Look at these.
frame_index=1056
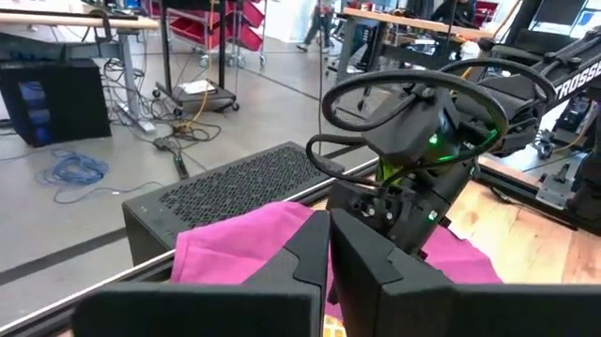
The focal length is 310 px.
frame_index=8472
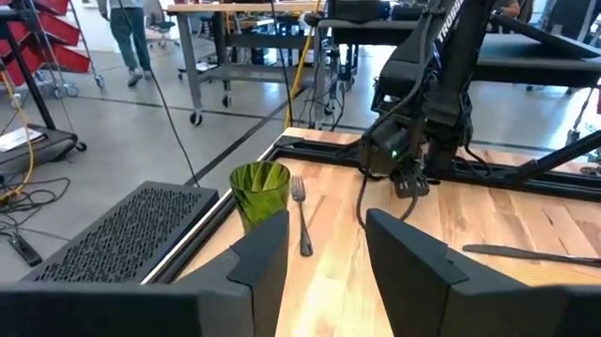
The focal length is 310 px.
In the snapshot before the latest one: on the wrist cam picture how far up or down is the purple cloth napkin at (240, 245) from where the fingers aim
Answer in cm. down by 18.7
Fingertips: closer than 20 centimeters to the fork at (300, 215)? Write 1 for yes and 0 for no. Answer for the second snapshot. 0
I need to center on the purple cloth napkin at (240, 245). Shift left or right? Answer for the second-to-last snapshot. left
